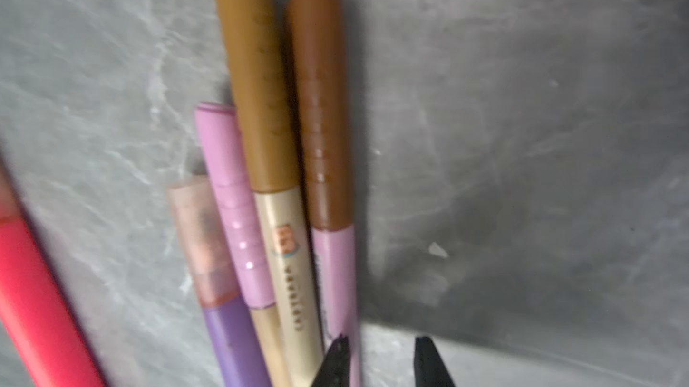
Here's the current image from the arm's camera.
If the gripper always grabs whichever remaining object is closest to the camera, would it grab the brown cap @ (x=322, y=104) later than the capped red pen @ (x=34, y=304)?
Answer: no
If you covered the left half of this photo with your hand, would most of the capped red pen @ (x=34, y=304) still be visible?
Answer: no
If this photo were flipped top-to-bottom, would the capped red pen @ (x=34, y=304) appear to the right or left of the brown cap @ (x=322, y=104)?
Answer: left
